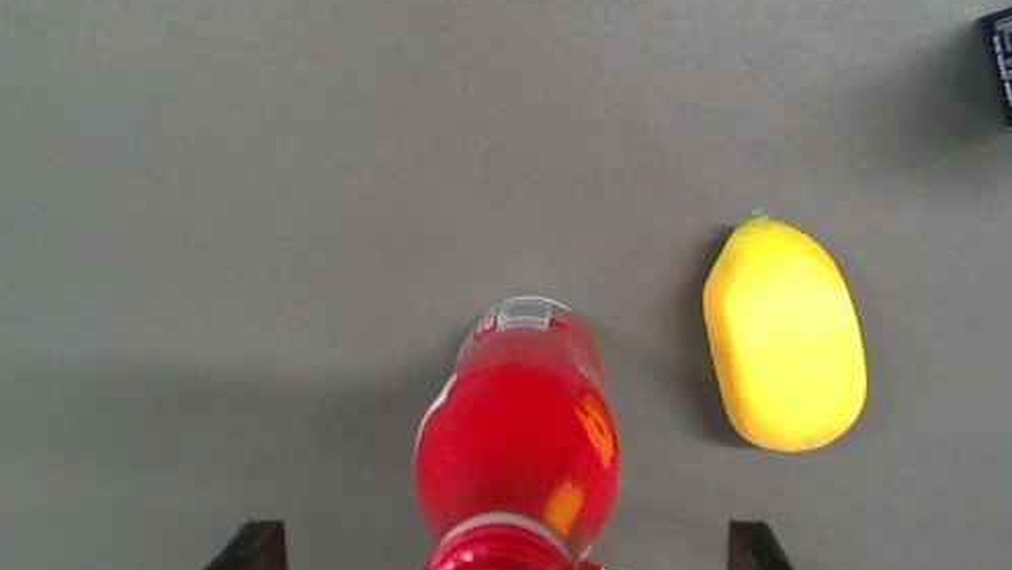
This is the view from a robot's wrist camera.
Operator: Suppose the planner mirrors the frame horizontally. Which side, right or left, holds the yellow lemon?
A. right B. left
Robot: B
Operator: Does a push to the left in the image carry the yellow lemon toward or away from the bottle at [519, 452]?
A. away from B. toward
Robot: B
Operator: Which of the yellow lemon or the bottle at [519, 452] could the wrist camera touch with a longer straight move?
A. the bottle B. the yellow lemon
Robot: B
Operator: Turn the image a quarter turn anticlockwise: which of the yellow lemon or the bottle at [519, 452] is then nearer the right-hand edge?
A. the bottle B. the yellow lemon
Robot: A
